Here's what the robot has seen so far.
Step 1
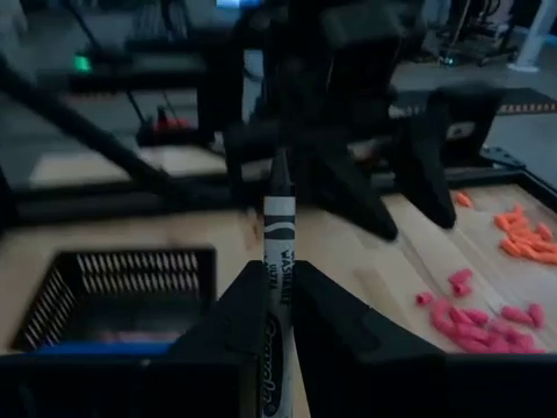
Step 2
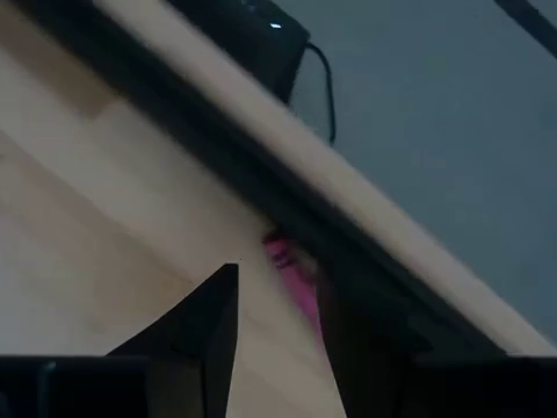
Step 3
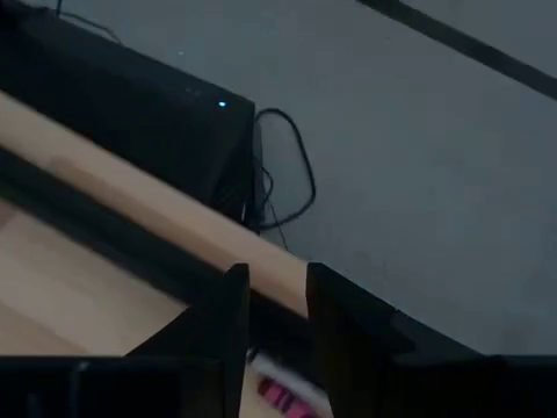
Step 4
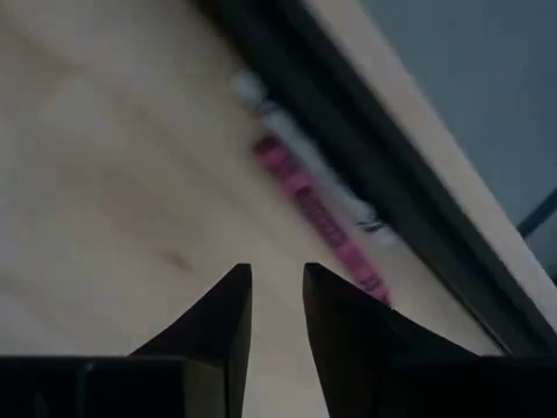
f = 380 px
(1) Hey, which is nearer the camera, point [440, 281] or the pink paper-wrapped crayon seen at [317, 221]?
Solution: the pink paper-wrapped crayon seen at [317, 221]
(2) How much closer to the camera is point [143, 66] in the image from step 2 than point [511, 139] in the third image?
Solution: 100 cm
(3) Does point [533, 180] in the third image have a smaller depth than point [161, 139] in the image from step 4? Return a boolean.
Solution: false
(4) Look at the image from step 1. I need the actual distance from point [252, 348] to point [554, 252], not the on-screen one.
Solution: 52 cm
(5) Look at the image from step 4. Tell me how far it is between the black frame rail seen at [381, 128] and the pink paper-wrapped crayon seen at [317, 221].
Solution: 4 cm
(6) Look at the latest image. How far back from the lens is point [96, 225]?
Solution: 12 cm
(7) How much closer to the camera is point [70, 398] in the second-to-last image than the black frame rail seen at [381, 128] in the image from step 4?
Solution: 9 cm
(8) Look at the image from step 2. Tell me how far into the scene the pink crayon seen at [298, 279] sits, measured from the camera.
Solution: 16 cm
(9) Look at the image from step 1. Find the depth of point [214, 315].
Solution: 7 cm
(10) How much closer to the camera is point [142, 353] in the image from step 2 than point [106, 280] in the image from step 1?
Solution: 31 cm
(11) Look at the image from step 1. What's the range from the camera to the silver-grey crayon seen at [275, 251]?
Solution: 10 cm
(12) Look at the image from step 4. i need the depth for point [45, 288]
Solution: 12 cm
